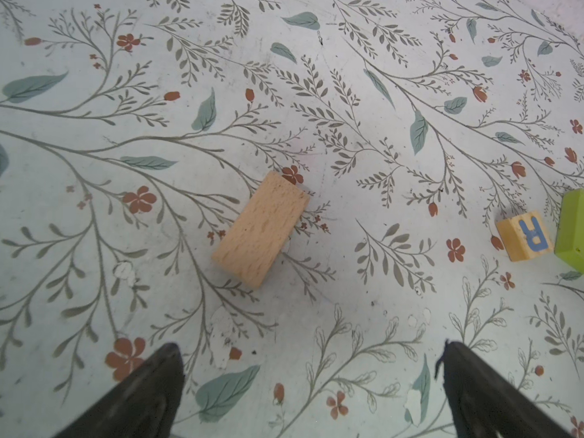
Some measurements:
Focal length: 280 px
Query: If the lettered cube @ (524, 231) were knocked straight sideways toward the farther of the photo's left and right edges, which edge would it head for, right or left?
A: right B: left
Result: B: left
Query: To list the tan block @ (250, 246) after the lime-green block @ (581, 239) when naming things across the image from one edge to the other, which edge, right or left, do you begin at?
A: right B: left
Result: A: right
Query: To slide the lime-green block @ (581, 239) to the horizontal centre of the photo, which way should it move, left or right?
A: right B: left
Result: B: left
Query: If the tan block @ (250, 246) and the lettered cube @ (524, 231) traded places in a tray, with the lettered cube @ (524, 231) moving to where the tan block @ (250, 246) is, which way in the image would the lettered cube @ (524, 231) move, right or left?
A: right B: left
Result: B: left
